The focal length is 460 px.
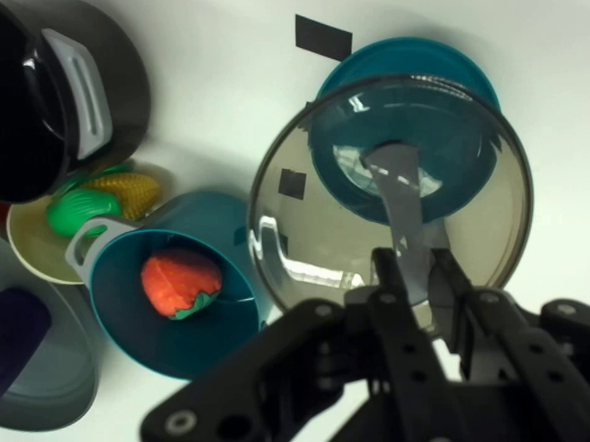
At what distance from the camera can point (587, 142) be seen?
0.878 feet

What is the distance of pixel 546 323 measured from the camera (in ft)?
0.38

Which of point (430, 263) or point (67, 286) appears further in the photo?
point (67, 286)

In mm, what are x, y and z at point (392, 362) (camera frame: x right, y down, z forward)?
(20, 29, 92)

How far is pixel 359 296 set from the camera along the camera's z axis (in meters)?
0.14

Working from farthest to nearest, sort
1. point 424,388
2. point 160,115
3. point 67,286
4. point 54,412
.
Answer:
point 54,412 > point 67,286 > point 160,115 > point 424,388

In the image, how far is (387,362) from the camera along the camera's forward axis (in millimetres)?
92

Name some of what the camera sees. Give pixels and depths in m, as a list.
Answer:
- pot (130,325): 0.328 m
- pan (404,55): 0.250 m
- lid (328,241): 0.196 m

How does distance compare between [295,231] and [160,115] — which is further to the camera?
[160,115]

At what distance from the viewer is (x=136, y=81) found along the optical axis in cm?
28.6

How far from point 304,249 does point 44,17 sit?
17.9cm

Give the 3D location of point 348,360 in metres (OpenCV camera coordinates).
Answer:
(0.014, 0.038, 0.121)

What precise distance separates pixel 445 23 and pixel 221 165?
6.84 inches

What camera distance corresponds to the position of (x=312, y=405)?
4.64 inches

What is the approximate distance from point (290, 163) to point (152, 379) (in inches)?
13.23

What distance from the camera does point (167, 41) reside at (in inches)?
11.87

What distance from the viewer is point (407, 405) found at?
78 millimetres
